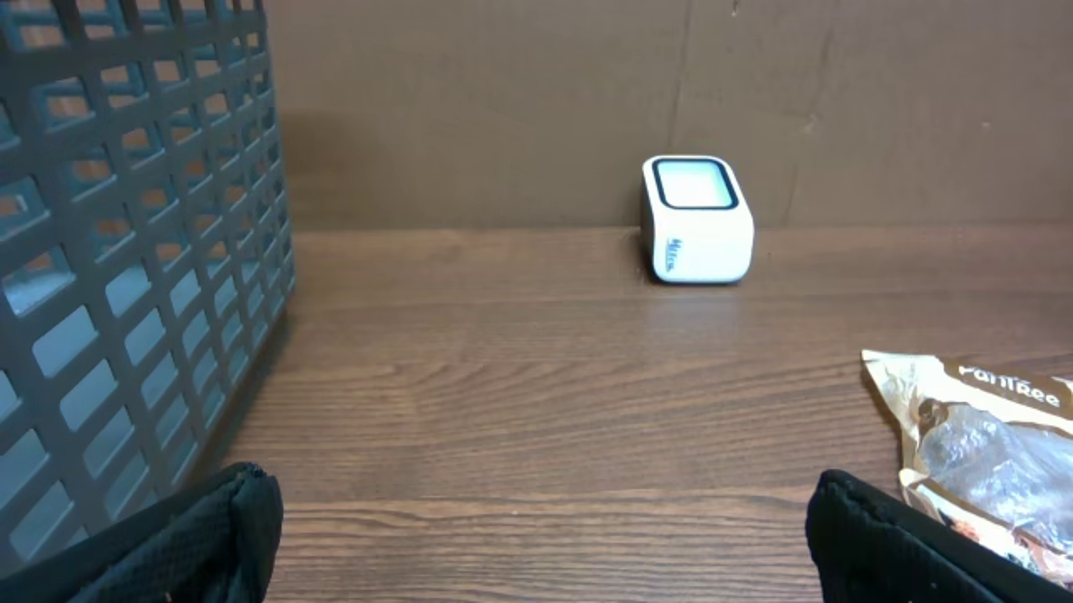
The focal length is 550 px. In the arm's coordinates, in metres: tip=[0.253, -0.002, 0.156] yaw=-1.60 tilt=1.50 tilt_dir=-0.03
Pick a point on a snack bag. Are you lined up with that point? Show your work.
Snack bag: at (984, 417)
Where the gripper would land if lowered straight down: below the image
Error right in the image ≈ 0.244 m
Error up in the image ≈ 0.157 m
Image right, in the arm's axes = (cos(yaw), sin(yaw)) = (cos(-1.60), sin(-1.60)) = (-0.029, -1.000)
Image up, in the arm's axes = (-sin(yaw), cos(yaw)) = (1.000, -0.029)
Move = error right × image right + error up × image up = 0.244 × (-0.029, -1.000) + 0.157 × (1.000, -0.029) = (0.150, -0.249) m
New position = tip + move = (0.253, -0.002) + (0.150, -0.249) = (0.403, -0.251) m
Length of the move = √(0.150² + (-0.249)²) = 0.291 m
Lined up (within 0.02 m)? 0.291 ≥ 0.02, so no
